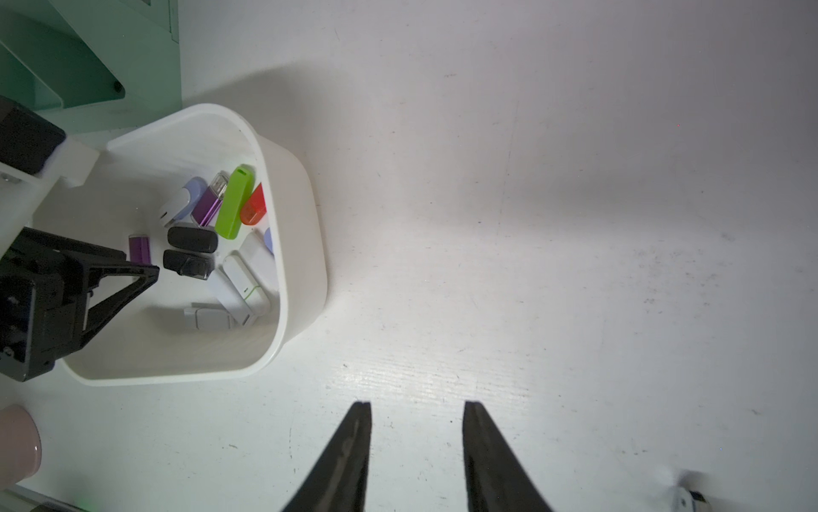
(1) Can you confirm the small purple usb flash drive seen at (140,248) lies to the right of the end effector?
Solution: No.
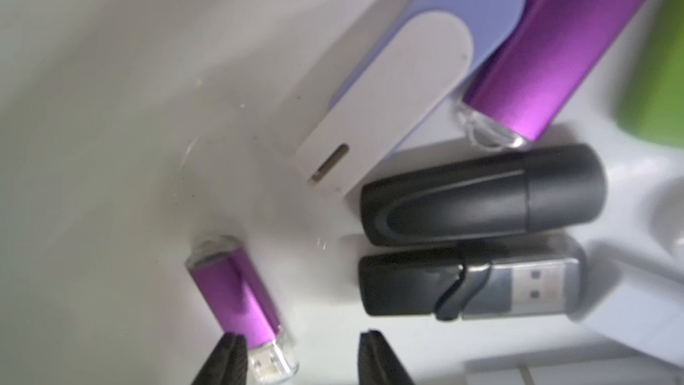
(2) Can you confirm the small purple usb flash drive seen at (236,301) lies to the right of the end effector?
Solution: No.
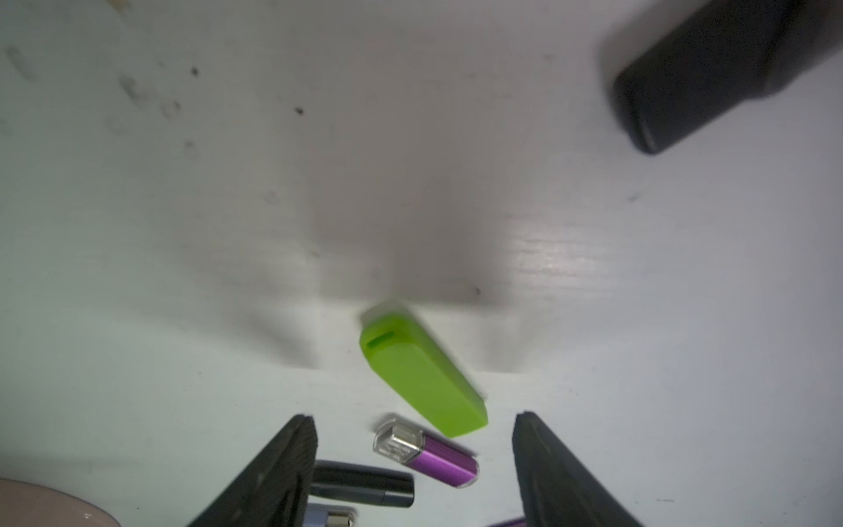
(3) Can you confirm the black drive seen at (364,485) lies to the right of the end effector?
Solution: No.
